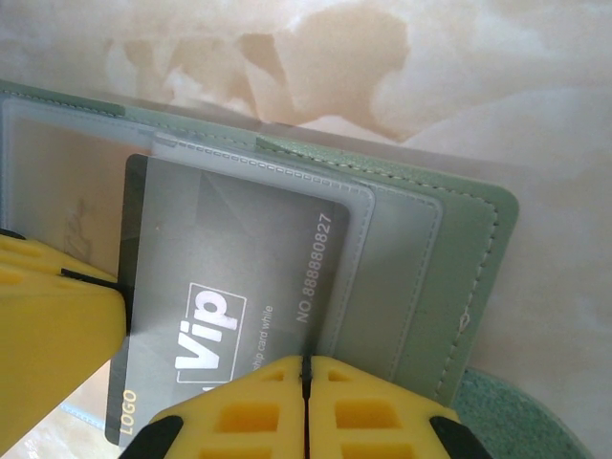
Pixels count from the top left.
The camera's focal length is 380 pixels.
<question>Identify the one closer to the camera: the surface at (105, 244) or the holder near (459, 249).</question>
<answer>The holder near (459, 249).</answer>
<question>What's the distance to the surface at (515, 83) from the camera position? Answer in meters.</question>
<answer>The depth is 0.073m.</answer>
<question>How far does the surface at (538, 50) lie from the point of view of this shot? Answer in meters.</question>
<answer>Around 0.070m.</answer>
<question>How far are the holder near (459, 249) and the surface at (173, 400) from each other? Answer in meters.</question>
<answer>They're about 0.085m apart.</answer>
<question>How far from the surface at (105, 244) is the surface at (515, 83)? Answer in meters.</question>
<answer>Roughly 0.107m in a straight line.</answer>
